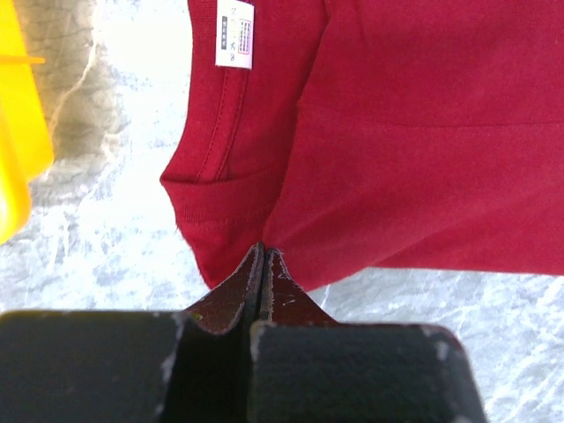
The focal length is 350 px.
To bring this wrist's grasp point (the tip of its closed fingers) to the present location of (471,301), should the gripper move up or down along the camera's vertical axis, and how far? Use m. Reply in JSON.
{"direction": "down", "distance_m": 0.042}

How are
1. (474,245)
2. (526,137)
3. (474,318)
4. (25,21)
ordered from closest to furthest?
(25,21) → (526,137) → (474,245) → (474,318)

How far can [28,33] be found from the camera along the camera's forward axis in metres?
0.148

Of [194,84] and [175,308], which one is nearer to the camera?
[194,84]

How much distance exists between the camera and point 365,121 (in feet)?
0.547

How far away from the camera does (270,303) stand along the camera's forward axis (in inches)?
3.39

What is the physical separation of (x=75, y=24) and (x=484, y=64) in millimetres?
185

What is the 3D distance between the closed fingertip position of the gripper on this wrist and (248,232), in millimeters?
37

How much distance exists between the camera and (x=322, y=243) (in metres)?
0.182

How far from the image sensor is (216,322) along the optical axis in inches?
2.81

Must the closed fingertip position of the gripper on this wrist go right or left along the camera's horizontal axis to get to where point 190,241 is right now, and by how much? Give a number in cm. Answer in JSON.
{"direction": "left", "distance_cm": 4.2}

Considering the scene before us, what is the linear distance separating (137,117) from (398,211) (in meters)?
0.139

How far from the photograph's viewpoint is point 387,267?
0.684ft

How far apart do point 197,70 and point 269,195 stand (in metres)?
0.069

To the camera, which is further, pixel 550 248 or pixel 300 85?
pixel 550 248

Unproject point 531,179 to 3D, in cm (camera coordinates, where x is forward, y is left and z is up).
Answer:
(18.1, -13.3, 1.8)

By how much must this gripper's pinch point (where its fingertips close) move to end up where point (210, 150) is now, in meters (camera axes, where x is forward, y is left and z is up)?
(0.020, 0.029, 0.049)

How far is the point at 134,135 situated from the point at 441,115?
151 mm

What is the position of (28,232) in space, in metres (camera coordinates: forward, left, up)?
(0.183, 0.135, -0.010)

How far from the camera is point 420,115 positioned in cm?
16.7

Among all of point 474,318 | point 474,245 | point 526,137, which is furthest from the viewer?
point 474,318

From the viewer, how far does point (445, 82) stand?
0.530ft

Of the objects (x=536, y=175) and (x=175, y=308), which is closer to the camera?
(x=536, y=175)

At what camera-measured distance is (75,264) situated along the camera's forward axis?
0.193 metres

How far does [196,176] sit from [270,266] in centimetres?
7.8

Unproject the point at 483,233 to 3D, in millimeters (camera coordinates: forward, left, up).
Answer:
(201, -119, -11)
